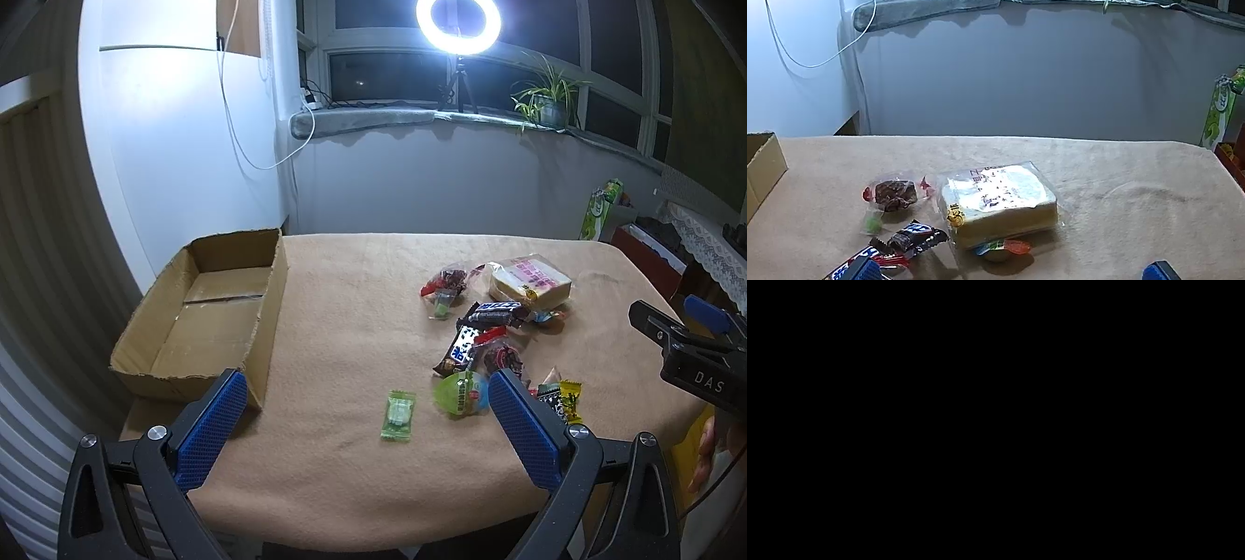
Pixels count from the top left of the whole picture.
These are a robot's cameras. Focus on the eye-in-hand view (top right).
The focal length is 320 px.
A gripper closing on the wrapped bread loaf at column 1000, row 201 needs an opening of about 0.106 metres.
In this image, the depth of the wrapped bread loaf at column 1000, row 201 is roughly 0.291 metres.
